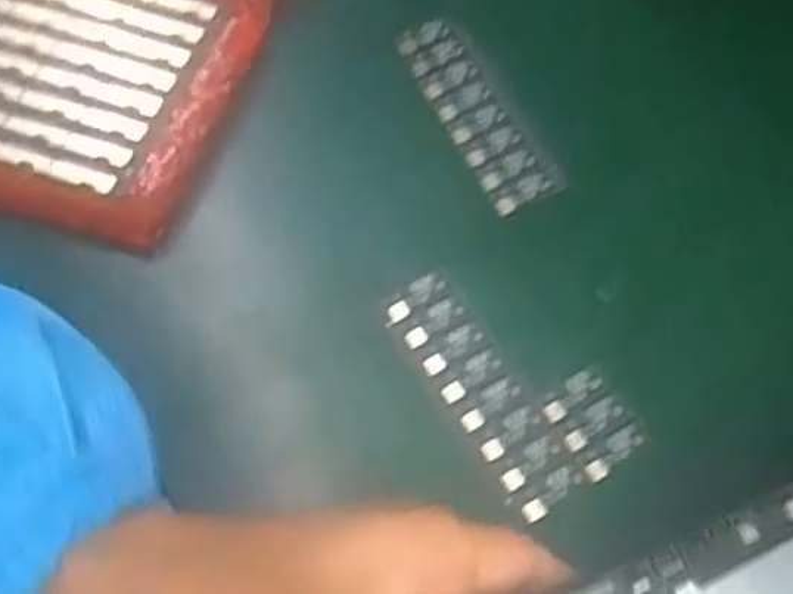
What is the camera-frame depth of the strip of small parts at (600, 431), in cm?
33.1
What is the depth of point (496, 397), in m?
0.334
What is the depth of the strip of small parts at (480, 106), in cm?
38.7
